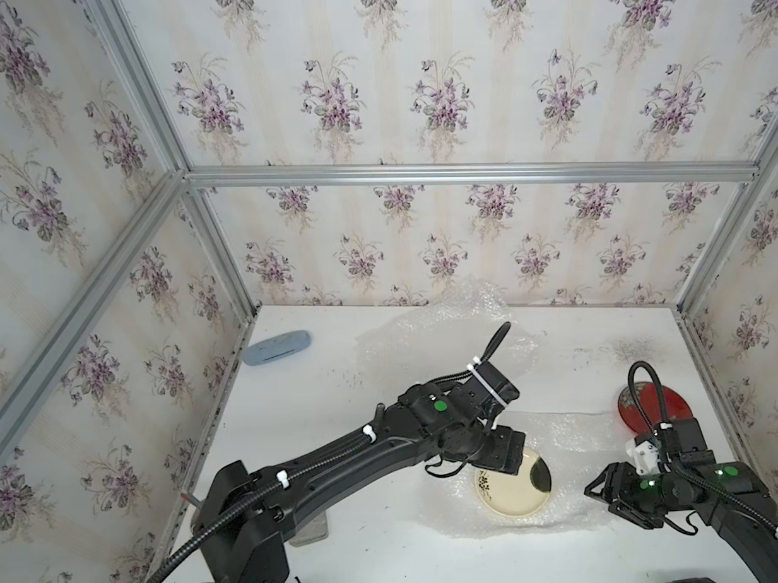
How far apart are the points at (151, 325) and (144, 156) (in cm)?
31.3
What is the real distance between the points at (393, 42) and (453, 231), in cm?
40.9
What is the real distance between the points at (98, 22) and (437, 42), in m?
0.541
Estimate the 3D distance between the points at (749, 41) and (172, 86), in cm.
103.3
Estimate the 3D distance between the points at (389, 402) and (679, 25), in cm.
89.2
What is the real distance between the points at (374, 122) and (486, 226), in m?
0.335
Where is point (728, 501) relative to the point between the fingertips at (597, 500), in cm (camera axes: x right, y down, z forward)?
7.2, -8.4, -26.5
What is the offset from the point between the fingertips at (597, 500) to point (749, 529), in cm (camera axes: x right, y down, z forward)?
7.9, -6.2, -29.2
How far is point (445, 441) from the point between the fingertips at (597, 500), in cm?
40.4
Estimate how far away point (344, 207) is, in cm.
105.1
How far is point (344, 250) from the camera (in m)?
1.136
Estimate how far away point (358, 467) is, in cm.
47.5
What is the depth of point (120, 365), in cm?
80.3
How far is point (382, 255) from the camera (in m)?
1.144
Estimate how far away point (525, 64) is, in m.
0.840
